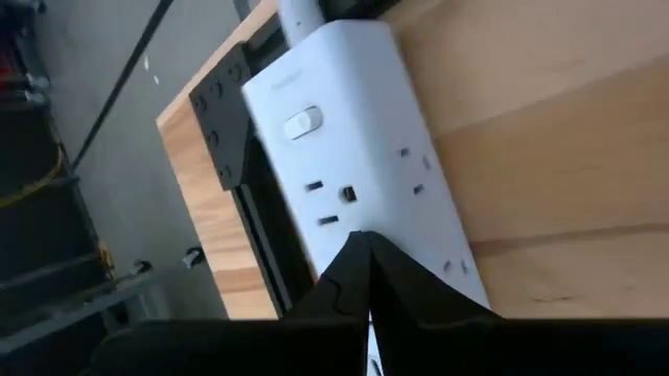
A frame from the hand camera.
Looking at the white plastic power strip at pixel (x=355, y=167) and the spot at (x=116, y=123), the camera sits closer to the white plastic power strip at pixel (x=355, y=167).
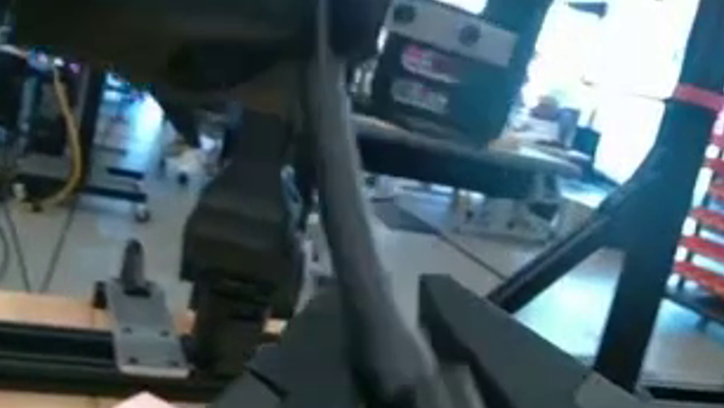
Looking at the spot at (x=130, y=10) and the spot at (x=614, y=373), the camera sits closer to the spot at (x=130, y=10).
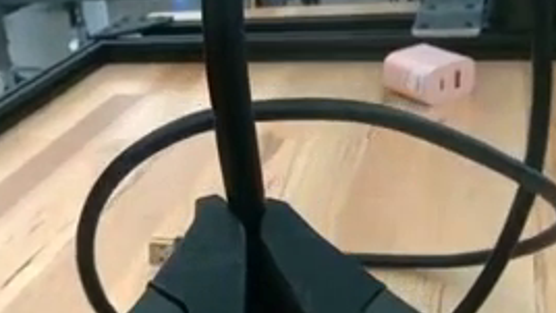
Looking at the spot at (x=314, y=280) and the spot at (x=490, y=177), the camera sits closer to the spot at (x=314, y=280).
